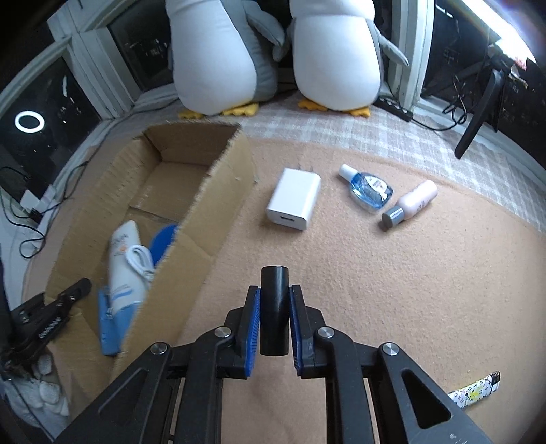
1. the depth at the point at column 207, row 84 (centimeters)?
22.9 centimeters
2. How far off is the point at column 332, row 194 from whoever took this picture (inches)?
7.6 inches
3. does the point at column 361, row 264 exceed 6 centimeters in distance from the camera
Yes
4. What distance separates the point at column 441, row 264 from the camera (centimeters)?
14.6 centimeters
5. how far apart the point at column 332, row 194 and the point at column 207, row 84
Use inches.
9.1 inches
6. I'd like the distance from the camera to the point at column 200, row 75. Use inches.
8.6 inches
